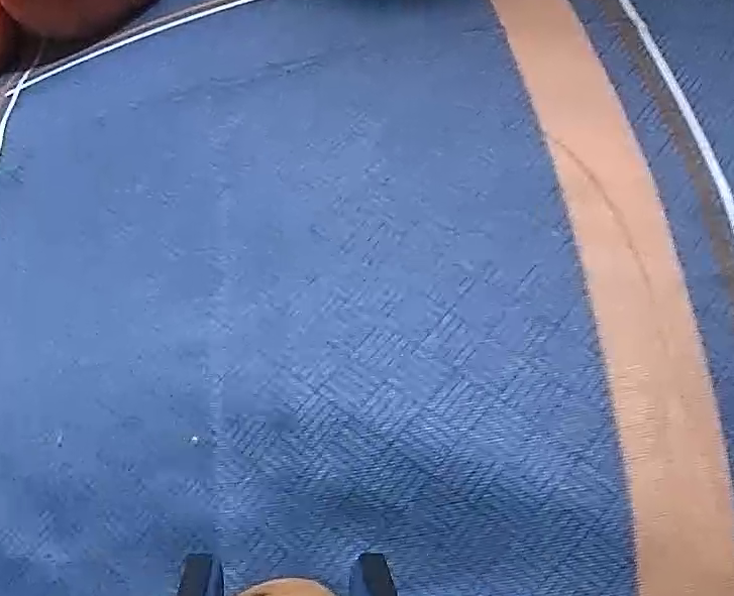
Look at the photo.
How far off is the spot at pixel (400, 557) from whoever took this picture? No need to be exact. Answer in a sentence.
In camera coordinates, the spot at pixel (400, 557) has a depth of 0.12 meters.
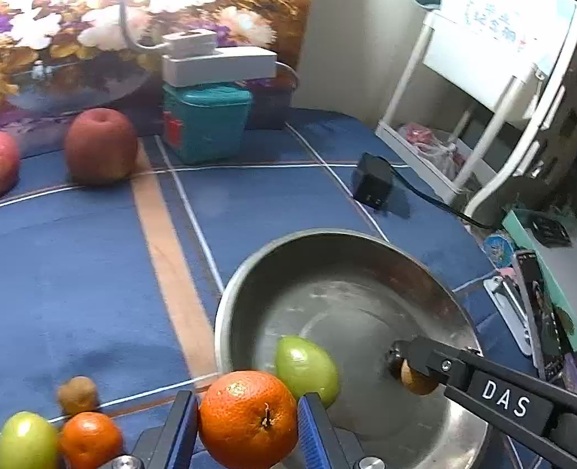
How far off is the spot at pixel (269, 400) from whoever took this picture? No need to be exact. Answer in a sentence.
In camera coordinates, the spot at pixel (269, 400) has a depth of 0.10 meters.
